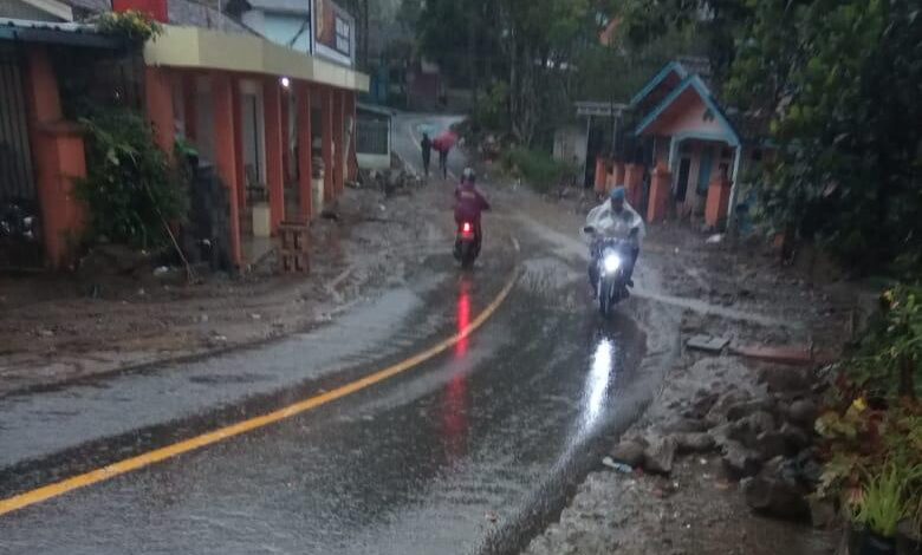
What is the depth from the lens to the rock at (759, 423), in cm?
581.2
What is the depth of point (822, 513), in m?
4.711
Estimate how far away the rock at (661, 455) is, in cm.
563.3
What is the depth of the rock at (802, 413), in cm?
595.5
